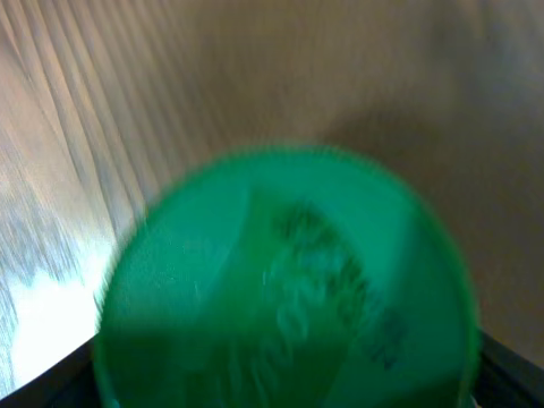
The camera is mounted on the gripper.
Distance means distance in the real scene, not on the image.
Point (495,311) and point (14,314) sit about 19 cm from each other.
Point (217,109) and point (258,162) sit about 10 cm from each other.
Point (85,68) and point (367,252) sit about 15 cm from each other.
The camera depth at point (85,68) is 16 cm.
